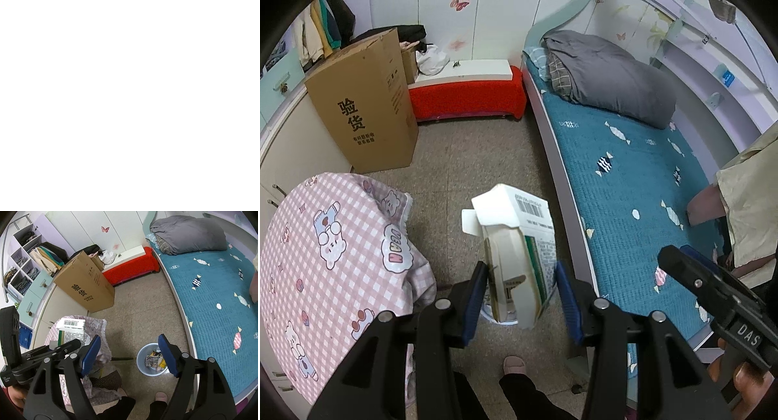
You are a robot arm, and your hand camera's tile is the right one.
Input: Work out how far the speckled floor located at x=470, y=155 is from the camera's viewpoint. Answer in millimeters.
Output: Estimated at 1207 mm.
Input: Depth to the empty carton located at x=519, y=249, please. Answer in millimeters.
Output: 93 mm or so.
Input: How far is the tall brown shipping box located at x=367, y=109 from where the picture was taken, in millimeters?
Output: Depth: 649 mm.
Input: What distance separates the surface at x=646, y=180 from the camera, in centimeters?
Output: 78.6 cm.
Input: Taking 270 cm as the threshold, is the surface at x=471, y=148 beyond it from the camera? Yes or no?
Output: No.
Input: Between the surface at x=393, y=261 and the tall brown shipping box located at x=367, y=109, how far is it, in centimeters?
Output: Roughly 91.3 cm.
